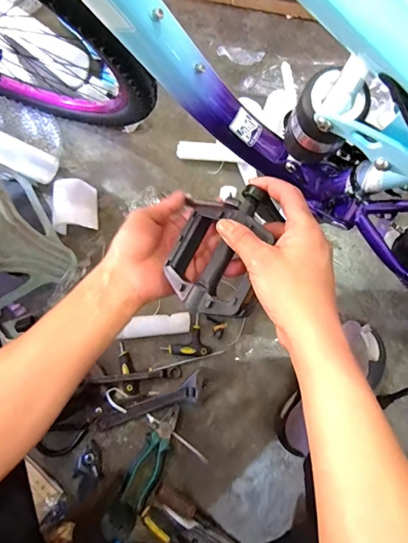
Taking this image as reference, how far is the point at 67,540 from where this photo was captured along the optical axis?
1.646 feet

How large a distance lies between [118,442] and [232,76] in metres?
0.87

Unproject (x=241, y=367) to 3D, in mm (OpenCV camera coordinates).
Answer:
(75, 190, 775)

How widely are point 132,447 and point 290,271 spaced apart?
63.1 centimetres

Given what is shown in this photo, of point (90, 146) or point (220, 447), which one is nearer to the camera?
point (220, 447)

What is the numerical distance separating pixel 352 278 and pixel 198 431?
43.9cm

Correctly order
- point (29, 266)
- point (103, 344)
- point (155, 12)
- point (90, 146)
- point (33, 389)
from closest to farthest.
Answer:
1. point (155, 12)
2. point (33, 389)
3. point (103, 344)
4. point (29, 266)
5. point (90, 146)

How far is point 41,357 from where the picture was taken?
13.84 inches

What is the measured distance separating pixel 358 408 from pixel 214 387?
1.801 ft

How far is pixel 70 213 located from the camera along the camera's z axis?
0.81m

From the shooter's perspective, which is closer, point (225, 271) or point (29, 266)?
point (225, 271)

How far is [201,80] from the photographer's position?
1.228 feet

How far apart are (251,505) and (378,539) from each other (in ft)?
1.93

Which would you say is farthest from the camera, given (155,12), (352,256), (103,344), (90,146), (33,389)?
(90,146)

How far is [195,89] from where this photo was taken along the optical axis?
382 mm

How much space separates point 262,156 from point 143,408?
55.3 centimetres

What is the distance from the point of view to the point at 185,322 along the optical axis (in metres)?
0.79

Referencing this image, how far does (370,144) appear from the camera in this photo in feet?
0.86

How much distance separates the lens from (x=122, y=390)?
777mm

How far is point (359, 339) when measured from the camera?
0.71 metres

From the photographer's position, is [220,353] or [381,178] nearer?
[381,178]

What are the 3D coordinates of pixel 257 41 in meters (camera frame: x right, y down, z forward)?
(0.133, -0.576, 0.929)

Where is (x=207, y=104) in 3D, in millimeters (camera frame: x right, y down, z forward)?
(4, -178, 400)
